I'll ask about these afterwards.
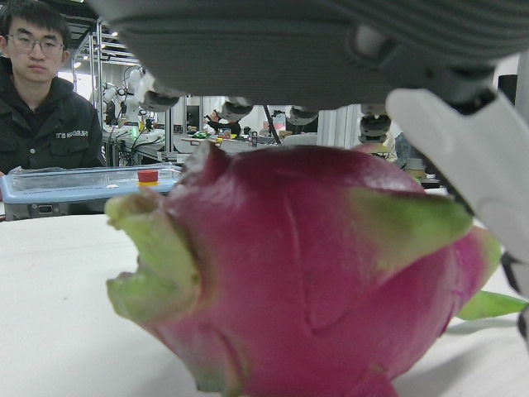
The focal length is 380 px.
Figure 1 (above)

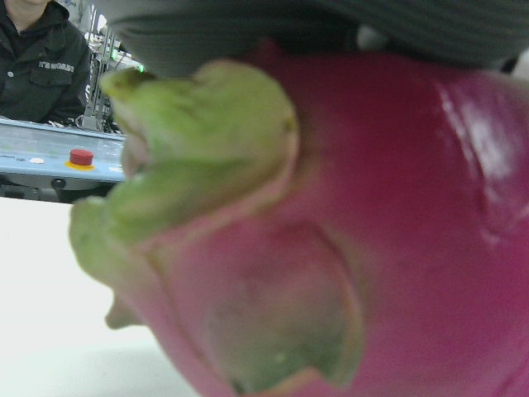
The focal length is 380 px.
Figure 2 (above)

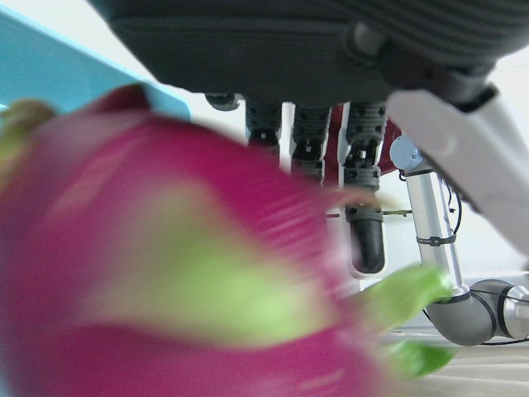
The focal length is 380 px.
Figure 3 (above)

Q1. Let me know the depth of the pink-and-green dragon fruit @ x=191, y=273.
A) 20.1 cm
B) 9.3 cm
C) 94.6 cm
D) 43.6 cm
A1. B

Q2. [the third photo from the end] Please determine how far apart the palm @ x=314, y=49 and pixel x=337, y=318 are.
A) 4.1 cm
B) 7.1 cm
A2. B

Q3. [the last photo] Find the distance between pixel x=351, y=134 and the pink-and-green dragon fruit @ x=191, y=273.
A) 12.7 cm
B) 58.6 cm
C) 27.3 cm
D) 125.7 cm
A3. A

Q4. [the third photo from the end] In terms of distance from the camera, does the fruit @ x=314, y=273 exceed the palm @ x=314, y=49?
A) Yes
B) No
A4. A

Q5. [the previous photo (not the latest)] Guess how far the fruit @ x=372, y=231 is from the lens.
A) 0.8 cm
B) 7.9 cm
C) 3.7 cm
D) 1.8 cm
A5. B

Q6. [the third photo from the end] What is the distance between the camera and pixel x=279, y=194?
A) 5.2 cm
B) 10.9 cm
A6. B

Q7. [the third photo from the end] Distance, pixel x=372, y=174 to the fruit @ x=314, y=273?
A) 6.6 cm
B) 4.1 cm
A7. B

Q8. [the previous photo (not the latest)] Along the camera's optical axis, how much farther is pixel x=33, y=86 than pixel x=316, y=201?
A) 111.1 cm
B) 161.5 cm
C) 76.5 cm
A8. A

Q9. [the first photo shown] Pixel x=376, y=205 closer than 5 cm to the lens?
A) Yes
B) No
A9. B

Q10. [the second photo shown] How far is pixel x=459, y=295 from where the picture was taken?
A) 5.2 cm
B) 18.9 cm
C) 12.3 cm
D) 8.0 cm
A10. D

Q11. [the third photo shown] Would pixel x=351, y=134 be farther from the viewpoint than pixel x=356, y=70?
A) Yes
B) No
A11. A

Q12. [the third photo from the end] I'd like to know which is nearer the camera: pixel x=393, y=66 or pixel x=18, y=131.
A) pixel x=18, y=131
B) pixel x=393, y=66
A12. B

